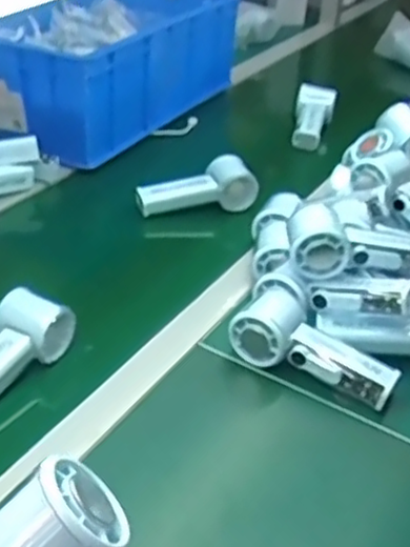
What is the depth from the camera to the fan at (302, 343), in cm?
65.5
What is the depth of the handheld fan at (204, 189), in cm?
91.1
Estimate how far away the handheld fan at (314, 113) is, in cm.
113.5
